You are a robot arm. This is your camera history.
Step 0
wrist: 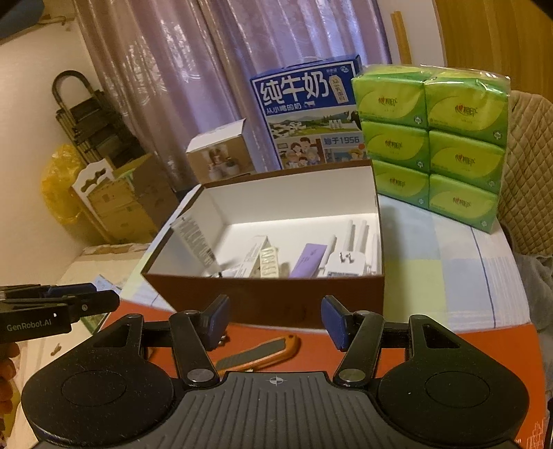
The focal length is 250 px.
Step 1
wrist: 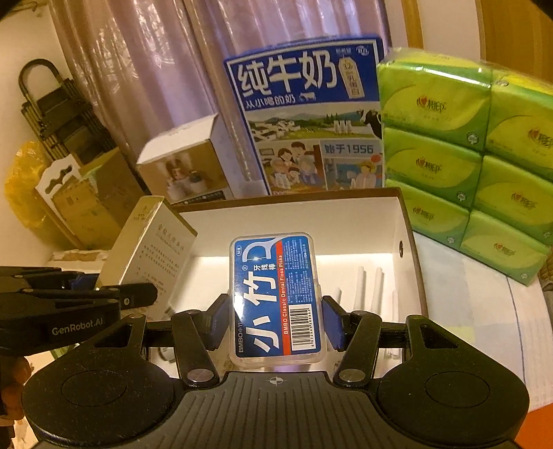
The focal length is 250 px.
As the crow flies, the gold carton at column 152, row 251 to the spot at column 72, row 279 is 7 centimetres.
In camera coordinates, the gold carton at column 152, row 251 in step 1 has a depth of 19 centimetres.
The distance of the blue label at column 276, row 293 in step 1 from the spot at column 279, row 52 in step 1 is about 32 centimetres.
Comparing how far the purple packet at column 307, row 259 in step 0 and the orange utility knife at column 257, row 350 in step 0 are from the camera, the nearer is the orange utility knife.
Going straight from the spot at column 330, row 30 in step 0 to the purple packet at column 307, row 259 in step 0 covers 118 centimetres.
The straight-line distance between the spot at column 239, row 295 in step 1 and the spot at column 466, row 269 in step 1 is 33 centimetres.
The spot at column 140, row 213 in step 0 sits 115 centimetres from the camera.
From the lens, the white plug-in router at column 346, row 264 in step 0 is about 36 centimetres away.
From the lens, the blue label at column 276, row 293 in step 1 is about 13 centimetres away.
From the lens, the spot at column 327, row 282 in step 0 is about 26 centimetres away.
